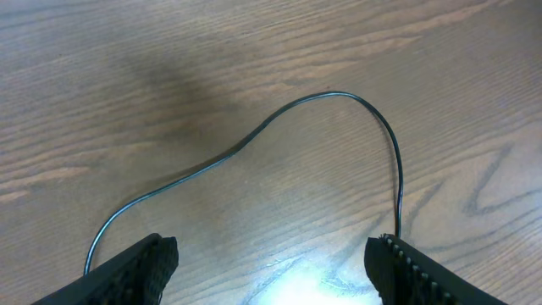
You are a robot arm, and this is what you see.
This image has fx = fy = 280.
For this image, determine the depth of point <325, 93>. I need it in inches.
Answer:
Point <325, 93> is at a depth of 13.5 inches.
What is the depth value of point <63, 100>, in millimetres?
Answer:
The camera sees point <63, 100> at a depth of 310 millimetres.
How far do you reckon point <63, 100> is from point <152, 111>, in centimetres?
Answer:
Going straight from point <63, 100> to point <152, 111> covers 10.0 centimetres.
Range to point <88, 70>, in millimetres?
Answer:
Along the camera's viewing axis, point <88, 70> is 321 millimetres out.
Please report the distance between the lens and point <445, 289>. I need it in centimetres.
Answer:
Point <445, 289> lies at roughly 6.1 centimetres from the camera.
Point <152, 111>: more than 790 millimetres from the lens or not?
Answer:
No
